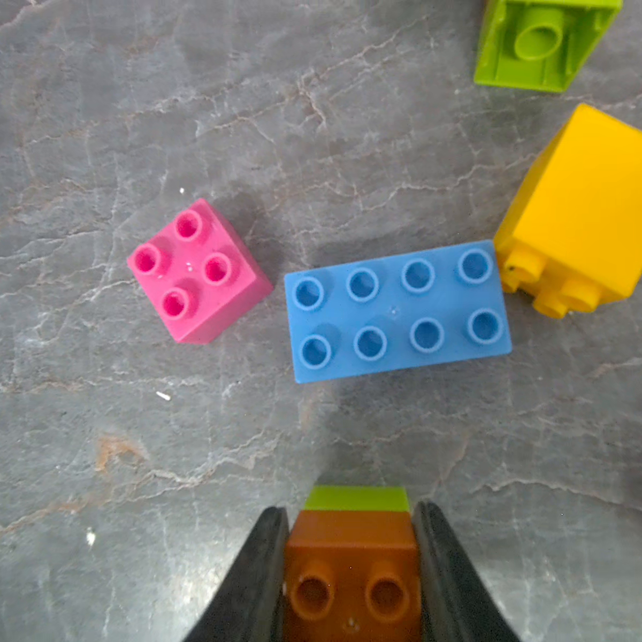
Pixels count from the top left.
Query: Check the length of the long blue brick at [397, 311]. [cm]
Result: 6.4 cm
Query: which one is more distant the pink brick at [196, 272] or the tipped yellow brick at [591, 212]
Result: the pink brick
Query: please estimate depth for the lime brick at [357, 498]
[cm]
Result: 11.0 cm
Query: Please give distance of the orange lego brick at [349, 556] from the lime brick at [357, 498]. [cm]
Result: 2.9 cm
